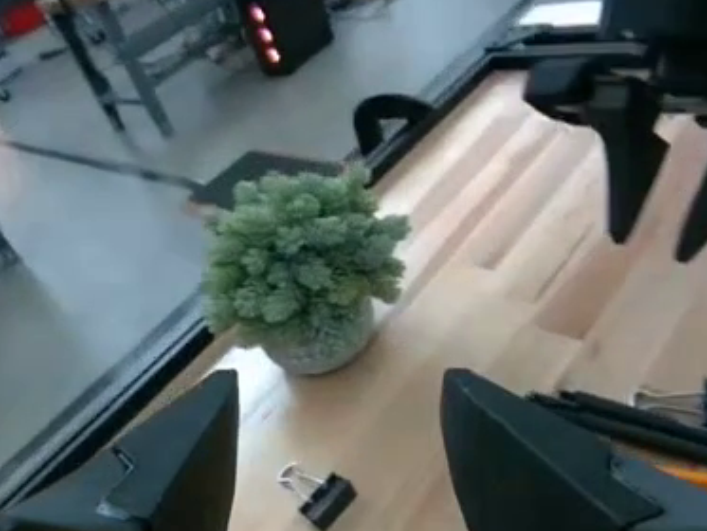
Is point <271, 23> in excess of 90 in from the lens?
yes
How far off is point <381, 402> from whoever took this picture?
Point <381, 402> is at a depth of 0.424 m.
